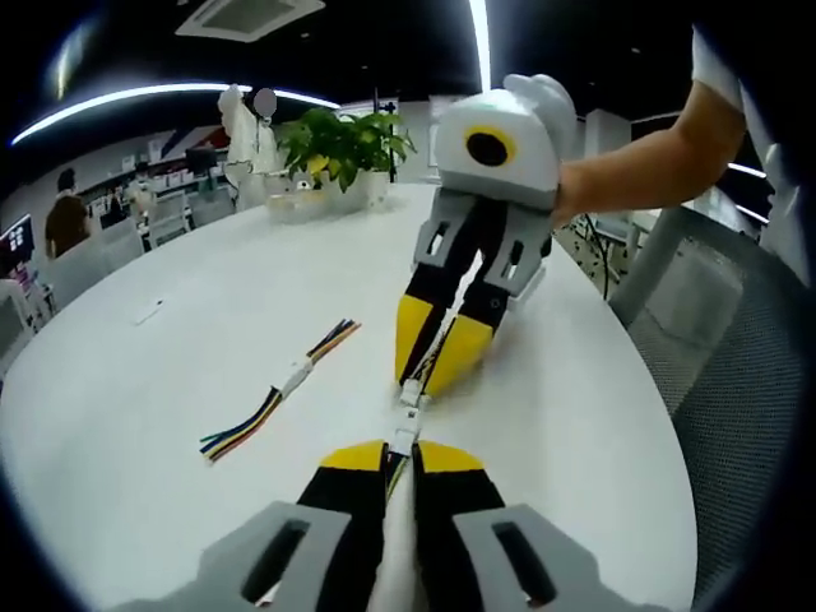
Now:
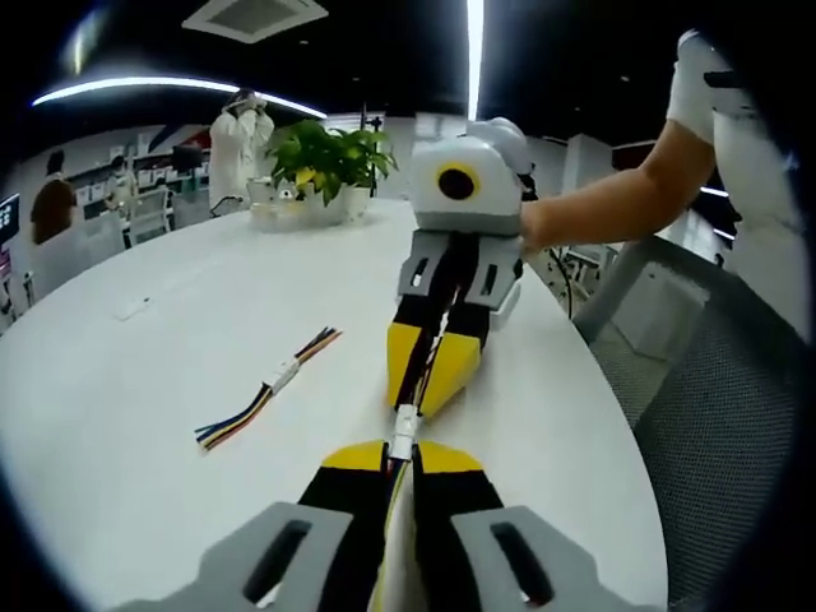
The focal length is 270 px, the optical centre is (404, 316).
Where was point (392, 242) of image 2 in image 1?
[413, 226]
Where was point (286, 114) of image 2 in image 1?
[296, 107]
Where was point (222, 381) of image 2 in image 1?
[231, 384]
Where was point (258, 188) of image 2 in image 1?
[273, 180]
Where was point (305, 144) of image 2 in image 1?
[316, 132]
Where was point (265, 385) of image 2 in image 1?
[274, 389]
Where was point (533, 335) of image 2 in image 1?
[567, 320]
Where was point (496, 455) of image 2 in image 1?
[529, 462]
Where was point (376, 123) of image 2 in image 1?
[390, 108]
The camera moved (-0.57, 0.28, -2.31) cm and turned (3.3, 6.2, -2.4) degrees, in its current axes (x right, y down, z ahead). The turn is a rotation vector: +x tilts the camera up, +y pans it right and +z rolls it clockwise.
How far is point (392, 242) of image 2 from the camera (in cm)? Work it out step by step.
In image 1: (413, 226)
Lens distortion: small
Without the rotation = (413, 226) rotated by (-3.3, -6.2, 2.4) degrees = (387, 243)
Shift in x = 387 - 392 = -5 px, too small to triangulate
Depth by eye ~ 58.4 cm
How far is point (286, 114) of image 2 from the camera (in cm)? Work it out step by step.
In image 1: (296, 107)
Lens distortion: too large to triangulate
Depth by eye ~ 401.8 cm
